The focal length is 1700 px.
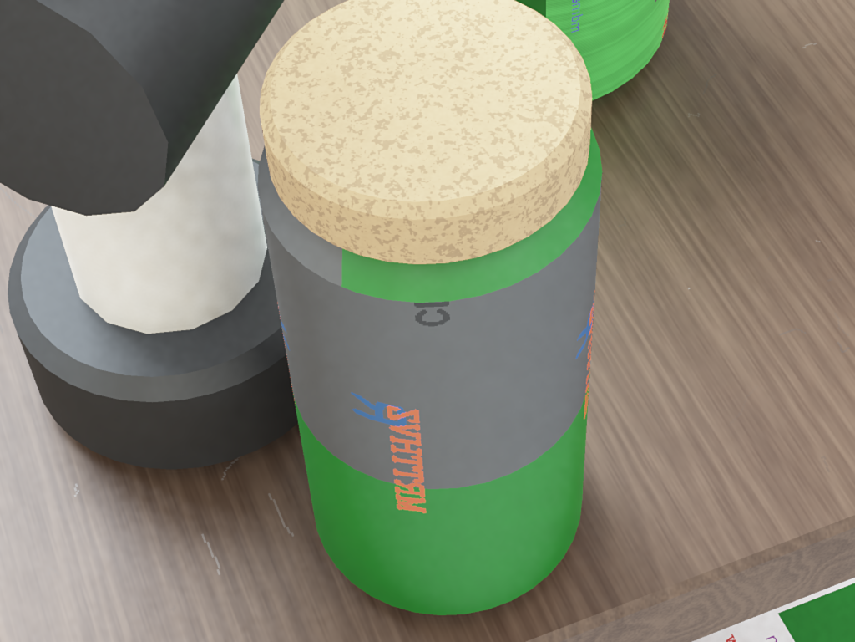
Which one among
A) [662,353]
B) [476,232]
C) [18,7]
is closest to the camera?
[476,232]

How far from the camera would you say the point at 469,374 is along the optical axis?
30.0 centimetres

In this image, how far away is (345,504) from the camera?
0.35 m

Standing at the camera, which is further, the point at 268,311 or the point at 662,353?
the point at 662,353

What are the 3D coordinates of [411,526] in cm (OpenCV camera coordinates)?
(-0.3, 4.1, 34.0)

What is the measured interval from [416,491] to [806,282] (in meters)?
0.15

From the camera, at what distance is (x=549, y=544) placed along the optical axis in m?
0.36

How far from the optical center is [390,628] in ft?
1.22

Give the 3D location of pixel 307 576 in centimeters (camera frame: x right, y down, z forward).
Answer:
(-2.7, 5.7, 38.1)

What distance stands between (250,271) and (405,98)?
0.11 meters

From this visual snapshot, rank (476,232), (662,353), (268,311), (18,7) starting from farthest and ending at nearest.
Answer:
(662,353) → (268,311) → (18,7) → (476,232)

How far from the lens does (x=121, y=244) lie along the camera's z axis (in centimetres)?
35.8

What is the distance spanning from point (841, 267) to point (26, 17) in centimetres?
22.4

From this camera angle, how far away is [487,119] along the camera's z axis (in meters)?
0.28

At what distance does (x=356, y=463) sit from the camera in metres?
0.33

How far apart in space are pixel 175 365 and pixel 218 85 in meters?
0.08

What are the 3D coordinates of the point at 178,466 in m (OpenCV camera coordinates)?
(-0.058, 0.034, 0.395)

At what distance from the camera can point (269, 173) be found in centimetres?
29.9

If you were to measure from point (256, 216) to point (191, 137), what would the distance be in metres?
0.06

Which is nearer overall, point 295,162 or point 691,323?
point 295,162

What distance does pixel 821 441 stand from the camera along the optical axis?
398 millimetres

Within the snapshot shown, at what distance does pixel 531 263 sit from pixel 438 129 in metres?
0.03
